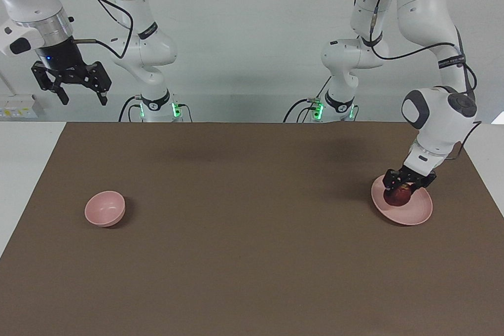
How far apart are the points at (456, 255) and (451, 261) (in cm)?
3.3
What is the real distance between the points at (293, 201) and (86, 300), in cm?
68.2
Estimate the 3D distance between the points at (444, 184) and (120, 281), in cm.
111.7
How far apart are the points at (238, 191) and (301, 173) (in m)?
0.243
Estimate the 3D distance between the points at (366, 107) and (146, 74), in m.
1.476
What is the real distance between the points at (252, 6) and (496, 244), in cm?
139.4
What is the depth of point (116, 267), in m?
0.883
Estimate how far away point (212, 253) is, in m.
0.910
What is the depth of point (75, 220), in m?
0.968
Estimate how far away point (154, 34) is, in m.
1.076
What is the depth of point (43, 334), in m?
0.778
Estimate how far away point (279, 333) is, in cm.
78.7
